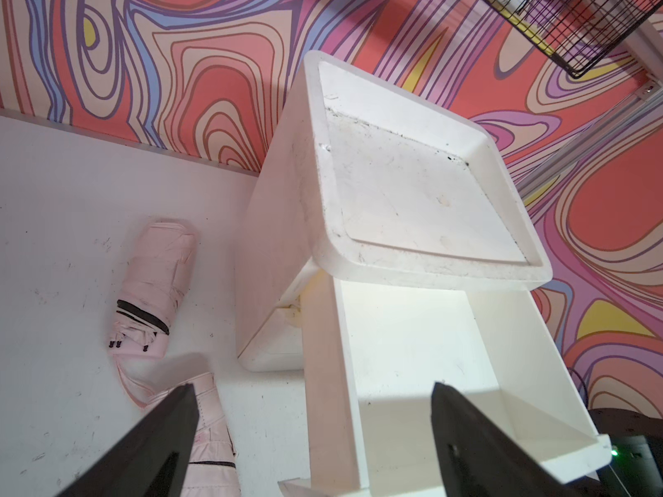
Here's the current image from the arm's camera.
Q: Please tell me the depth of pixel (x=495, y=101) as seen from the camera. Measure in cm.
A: ~57 centimetres
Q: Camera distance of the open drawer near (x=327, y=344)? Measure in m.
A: ~0.18 metres
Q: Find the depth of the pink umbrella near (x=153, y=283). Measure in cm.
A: ~30 centimetres
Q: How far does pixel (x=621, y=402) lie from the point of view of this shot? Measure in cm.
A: ~59 centimetres
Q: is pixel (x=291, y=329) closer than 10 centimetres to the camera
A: no
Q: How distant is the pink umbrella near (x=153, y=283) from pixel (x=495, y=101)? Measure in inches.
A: ~26 inches
